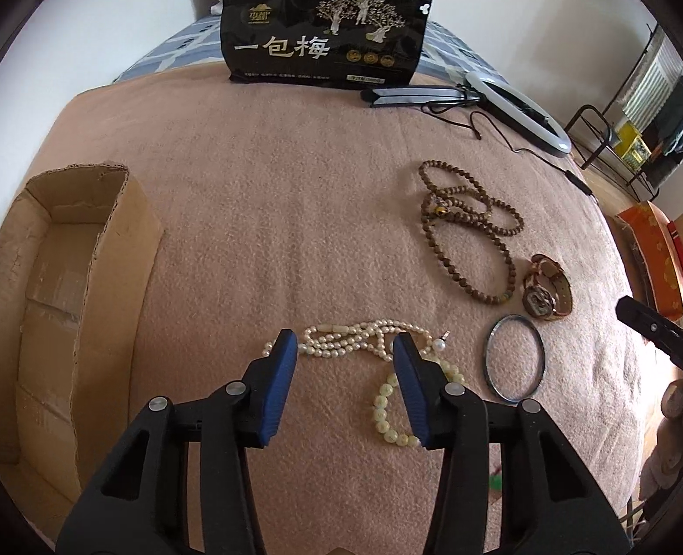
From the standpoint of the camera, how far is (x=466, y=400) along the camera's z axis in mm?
68

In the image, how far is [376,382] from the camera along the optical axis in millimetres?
149

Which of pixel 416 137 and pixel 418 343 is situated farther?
pixel 416 137

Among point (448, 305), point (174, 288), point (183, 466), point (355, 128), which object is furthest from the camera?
point (355, 128)

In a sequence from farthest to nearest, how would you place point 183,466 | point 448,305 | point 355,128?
point 355,128 → point 448,305 → point 183,466

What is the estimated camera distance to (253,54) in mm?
221

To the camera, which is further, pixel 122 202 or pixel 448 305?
pixel 448 305

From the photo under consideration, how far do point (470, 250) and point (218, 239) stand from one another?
192 mm

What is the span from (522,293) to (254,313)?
0.212 meters

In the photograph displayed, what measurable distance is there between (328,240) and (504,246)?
15.2 centimetres

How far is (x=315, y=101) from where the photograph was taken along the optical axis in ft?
0.838

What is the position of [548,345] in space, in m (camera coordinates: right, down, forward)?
(0.178, 0.060, 0.175)

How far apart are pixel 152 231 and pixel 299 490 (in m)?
0.187

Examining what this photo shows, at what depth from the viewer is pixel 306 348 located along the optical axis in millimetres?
151

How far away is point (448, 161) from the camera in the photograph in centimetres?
24.5

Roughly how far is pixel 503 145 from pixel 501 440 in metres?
0.373

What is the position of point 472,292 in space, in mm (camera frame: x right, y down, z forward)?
(96, 11, 180)

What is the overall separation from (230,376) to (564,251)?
34.0 centimetres

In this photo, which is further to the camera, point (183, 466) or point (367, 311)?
point (367, 311)

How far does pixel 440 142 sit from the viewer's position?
0.847 feet

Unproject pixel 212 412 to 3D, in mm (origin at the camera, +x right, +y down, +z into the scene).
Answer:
(-36, 38, 63)

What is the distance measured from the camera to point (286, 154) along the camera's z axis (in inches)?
8.34

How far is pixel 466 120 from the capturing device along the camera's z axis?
0.971ft
